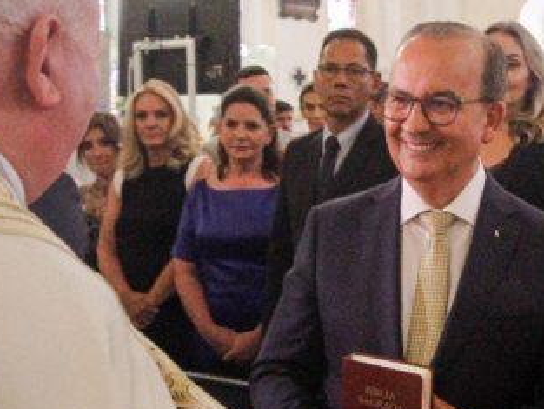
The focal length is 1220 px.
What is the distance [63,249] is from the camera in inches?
52.1

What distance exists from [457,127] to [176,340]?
2.92m

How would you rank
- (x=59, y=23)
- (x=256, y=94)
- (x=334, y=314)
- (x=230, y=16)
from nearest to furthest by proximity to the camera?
1. (x=59, y=23)
2. (x=334, y=314)
3. (x=256, y=94)
4. (x=230, y=16)

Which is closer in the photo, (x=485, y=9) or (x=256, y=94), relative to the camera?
(x=256, y=94)

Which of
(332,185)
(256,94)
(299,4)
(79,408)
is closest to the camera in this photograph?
(79,408)

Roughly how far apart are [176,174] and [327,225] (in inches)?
110

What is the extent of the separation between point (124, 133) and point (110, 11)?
25.3ft

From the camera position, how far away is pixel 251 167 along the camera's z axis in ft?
16.0

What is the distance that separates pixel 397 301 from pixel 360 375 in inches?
10.2

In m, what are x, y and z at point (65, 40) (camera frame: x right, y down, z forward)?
(-0.24, -0.19, 1.45)

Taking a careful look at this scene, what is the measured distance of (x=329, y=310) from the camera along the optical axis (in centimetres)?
248

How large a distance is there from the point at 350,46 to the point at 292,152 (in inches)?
16.6

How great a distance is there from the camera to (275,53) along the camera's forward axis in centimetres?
1465

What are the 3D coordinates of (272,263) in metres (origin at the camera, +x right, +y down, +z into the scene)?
(0.00, 0.18, 3.80)

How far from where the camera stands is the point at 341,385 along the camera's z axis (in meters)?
2.35

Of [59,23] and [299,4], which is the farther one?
[299,4]

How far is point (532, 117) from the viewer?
3878 mm

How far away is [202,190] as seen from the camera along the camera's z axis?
485cm

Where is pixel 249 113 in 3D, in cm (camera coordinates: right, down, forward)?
(-9, -36, 485)

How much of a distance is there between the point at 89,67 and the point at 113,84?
1060 centimetres

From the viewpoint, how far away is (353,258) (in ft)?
8.15

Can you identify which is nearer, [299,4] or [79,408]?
[79,408]

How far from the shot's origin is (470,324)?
7.65 ft
